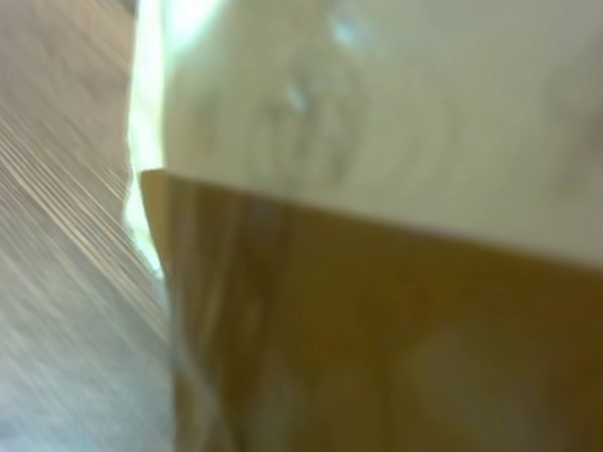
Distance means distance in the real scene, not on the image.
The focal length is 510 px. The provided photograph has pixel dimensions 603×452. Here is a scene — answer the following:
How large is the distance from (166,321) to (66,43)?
0.240 meters

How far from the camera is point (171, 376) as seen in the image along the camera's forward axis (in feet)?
0.924

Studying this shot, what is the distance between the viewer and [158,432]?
268 millimetres

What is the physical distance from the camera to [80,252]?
0.306 m

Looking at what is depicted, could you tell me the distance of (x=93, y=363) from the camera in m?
0.276

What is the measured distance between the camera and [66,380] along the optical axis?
267 millimetres

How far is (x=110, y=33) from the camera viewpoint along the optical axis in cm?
40.3

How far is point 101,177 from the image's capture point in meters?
0.336

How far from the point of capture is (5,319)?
274 millimetres

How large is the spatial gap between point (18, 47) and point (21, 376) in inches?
9.77

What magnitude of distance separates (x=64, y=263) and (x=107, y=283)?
29 mm

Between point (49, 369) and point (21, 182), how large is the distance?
0.126m

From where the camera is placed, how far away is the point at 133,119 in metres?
0.367

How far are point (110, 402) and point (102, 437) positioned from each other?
1.8cm

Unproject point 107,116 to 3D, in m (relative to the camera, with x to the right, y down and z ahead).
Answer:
(-0.141, -0.079, 0.362)

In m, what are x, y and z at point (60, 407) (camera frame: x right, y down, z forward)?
(-0.129, 0.097, 0.260)

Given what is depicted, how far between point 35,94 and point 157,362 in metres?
0.214

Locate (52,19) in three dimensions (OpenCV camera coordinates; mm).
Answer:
(-197, -164, 393)
